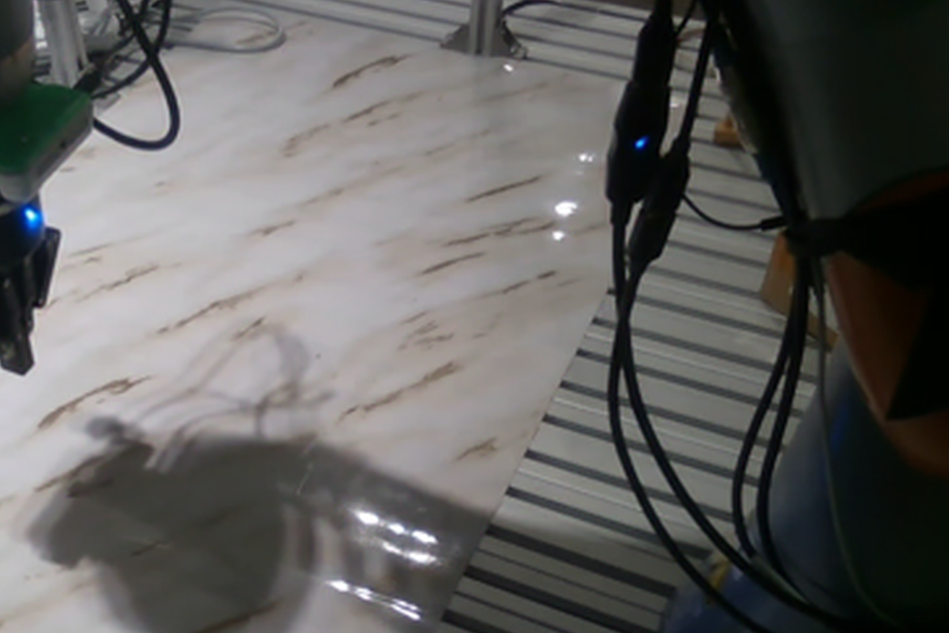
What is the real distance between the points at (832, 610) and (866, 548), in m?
0.041
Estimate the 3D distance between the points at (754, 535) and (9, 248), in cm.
49.5
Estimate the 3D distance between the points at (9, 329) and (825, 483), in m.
0.542
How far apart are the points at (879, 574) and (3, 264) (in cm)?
55.8
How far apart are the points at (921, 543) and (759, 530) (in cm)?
8.6
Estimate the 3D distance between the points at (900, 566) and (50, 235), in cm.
58.8
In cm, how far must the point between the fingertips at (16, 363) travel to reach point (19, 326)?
3.9
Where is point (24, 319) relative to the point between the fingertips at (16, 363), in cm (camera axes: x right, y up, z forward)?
1.5, 2.9, -3.8
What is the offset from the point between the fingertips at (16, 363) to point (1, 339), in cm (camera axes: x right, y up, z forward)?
0.1, 1.2, -4.9
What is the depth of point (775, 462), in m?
0.707
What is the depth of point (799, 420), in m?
0.699
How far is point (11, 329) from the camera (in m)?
0.851
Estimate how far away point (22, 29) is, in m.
0.659
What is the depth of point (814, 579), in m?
0.681
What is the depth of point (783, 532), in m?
0.694
